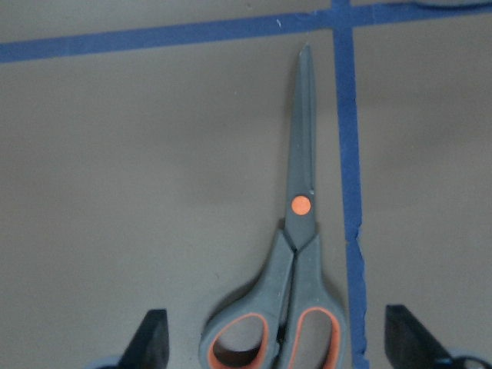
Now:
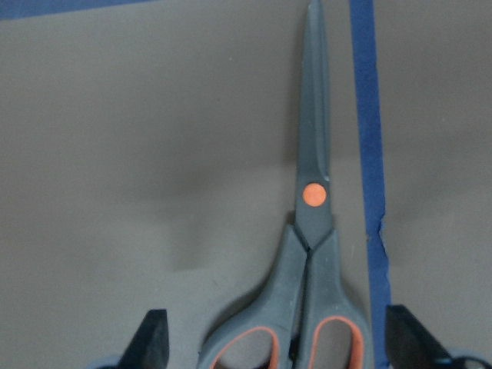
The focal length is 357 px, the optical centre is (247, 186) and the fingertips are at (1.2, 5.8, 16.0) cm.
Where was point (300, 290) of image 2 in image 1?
[287, 283]
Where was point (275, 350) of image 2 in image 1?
[265, 334]
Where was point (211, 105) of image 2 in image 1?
[217, 129]
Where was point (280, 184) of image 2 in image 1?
[273, 195]
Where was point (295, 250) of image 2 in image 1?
[284, 251]
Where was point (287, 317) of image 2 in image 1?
[275, 306]
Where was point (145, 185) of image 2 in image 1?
[162, 192]
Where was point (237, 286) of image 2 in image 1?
[235, 279]
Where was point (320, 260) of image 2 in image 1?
[304, 260]
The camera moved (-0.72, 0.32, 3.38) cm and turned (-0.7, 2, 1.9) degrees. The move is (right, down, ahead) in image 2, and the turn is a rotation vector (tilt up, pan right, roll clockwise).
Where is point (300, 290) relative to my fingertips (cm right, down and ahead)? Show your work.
Same point in image 1: (287, 283)
Lens distortion: small
Without the rotation = (287, 283) rotated by (0.7, -2, -1.9) degrees = (277, 277)
Parallax in x = 277 − 300 = -23 px
Pixels from centre = 277 − 247 = 30 px
Depth = (focal length × move right − pixels from centre × move ahead) ÷ parallax = (357 × (-0.72) − 30 × 3.38) ÷ (-23) = (-257.04 − 101.4) ÷ (-23) = -358.44 ÷ (-23) = 15.6 cm
Right of the camera = (x − centre x) × depth ÷ focal length = (300 − 247) × 15.6 ÷ 357 = 2.3 cm
Down from the camera = (y − centre y) × depth ÷ focal length = (290 − 186) × 15.6 ÷ 357 = 4.5 cm
Offset = (right, down, depth) − fingertips = (2.3, 4.5, 15.6) − (1.2, 5.8, 16.0) = (1.1, -1.3, -0.4) cm
Between the fingers? maybe
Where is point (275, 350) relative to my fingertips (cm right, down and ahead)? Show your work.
Same point in image 1: (265, 334)
Lens distortion: small
Without the rotation = (265, 334) rotated by (0.7, -2, -1.9) degrees = (257, 328)
Parallax in y = 328 − 350 = -22 px
Pixels from centre = 328 − 186 = 142 px
Depth = (focal length × move down − pixels from centre × move ahead) ÷ parallax = (357 × 0.32 − 142 × 3.38) ÷ (-22) = (114.24 − 479.96) ÷ (-22) = -365.72 ÷ (-22) = 16.6 cm
Right of the camera = (x − centre x) × depth ÷ focal length = (275 − 247) × 16.6 ÷ 357 = 1.3 cm
Down from the camera = (y − centre y) × depth ÷ focal length = (350 − 186) × 16.6 ÷ 357 = 7.6 cm
Offset = (right, down, depth) − fingertips = (1.3, 7.6, 16.6) − (1.2, 5.8, 16.0) = (0.1, 1.8, 0.6) cm
Between the fingers? no
